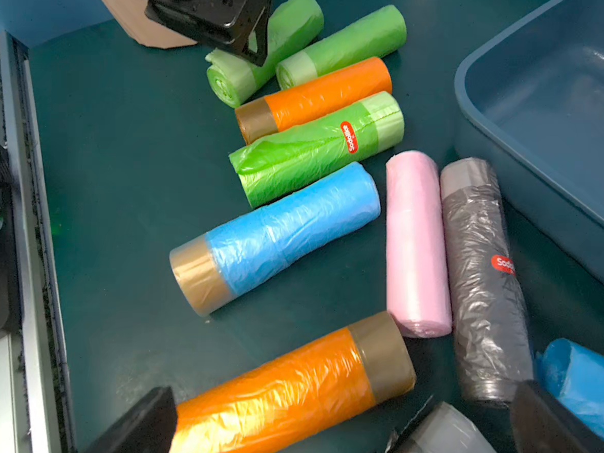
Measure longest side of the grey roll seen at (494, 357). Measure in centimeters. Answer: 15.8 centimeters
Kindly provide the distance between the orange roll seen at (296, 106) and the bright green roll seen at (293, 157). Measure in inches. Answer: 2.3 inches
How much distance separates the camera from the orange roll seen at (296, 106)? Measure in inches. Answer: 12.3 inches
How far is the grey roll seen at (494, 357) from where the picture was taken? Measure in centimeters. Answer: 19.6 centimeters
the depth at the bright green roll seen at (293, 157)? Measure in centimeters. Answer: 27.9 centimeters
